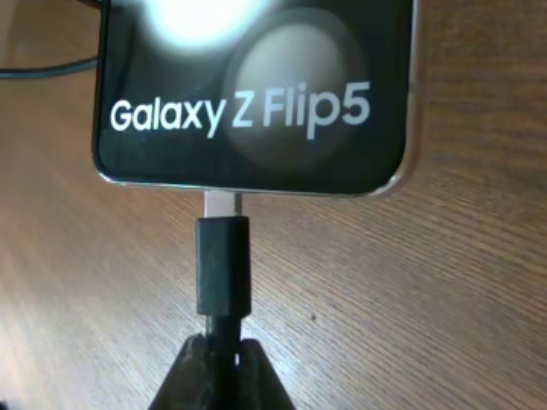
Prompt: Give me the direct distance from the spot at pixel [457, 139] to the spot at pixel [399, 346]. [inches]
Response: 2.9 inches.

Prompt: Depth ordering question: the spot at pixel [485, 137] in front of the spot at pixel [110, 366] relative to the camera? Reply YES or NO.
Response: YES.

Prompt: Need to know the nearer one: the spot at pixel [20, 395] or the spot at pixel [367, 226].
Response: The spot at pixel [367, 226].

